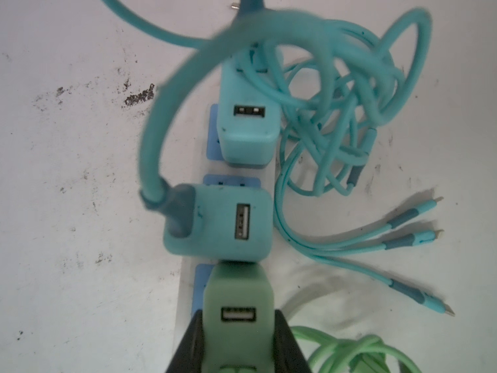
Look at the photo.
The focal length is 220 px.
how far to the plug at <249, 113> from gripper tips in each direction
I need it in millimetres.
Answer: 6 mm to the right; 75 mm up; 31 mm forward
